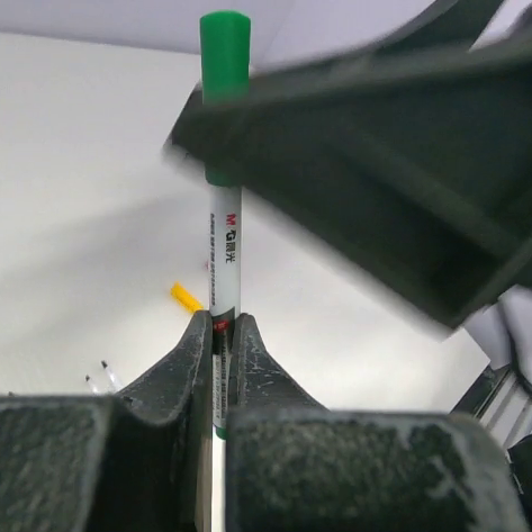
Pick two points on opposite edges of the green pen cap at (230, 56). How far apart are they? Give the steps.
Physical size: about 1.1 cm
Edge pixels: (201, 56), (249, 56)
Apparent size = 249 - 201 = 48 px
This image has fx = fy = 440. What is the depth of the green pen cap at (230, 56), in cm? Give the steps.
Distance from the camera = focal length * physical size / apparent size = 440 * 1.1 / 48 = 10.1 cm
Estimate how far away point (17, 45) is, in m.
0.56
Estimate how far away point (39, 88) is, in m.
0.53
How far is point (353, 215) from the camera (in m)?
0.10
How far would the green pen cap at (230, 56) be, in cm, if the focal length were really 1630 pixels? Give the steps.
Distance from the camera = focal length * physical size / apparent size = 1630 * 1.1 / 48 = 37.4 cm
